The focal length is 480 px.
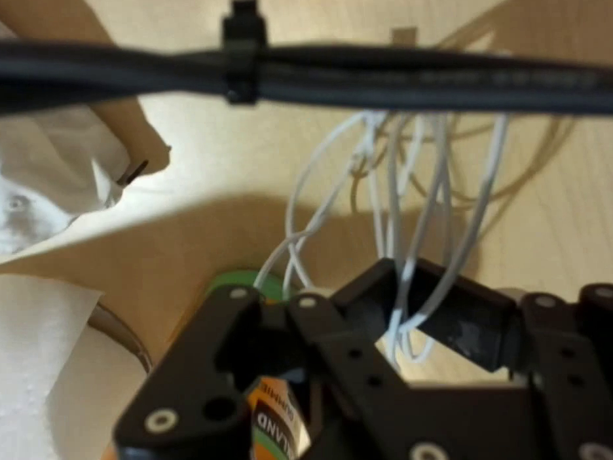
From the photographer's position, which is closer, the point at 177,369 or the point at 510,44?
the point at 177,369

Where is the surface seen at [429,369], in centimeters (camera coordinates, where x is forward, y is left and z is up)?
(35.4, -9.1, -10.3)

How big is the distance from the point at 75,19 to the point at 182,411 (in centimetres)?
25.5

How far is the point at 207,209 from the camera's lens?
31.0cm

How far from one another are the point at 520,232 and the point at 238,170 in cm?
17.9

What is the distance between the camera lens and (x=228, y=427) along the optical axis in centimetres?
8.8

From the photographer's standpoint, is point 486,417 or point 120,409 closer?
point 486,417

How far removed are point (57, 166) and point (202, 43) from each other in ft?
0.330

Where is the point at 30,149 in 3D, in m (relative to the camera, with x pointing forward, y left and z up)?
(0.241, 0.137, 0.040)

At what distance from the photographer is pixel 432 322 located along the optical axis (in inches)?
6.36

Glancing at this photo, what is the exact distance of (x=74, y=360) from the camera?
1.051ft

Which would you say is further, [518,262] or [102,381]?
[102,381]

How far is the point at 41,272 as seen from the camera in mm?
345

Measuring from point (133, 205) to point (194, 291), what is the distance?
73mm

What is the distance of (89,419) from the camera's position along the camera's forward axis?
0.307 meters

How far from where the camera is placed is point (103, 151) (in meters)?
0.269

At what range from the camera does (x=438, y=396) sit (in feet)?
0.303

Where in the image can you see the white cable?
[395,199]
